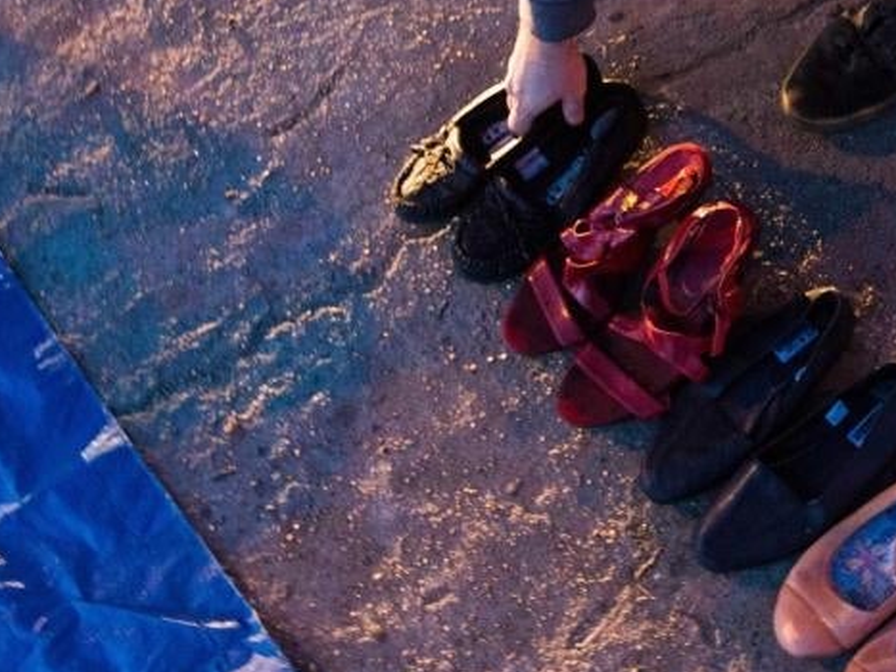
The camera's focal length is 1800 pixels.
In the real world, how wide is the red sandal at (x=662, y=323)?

0.07 meters wide.

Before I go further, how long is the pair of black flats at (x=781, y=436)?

About 0.24 meters, I think.

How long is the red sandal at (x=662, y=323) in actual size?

I'd guess 0.23 meters.

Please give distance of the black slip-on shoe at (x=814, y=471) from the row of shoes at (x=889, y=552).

Around 0.09 meters.

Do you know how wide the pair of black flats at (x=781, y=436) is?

Somewhere near 0.16 meters.

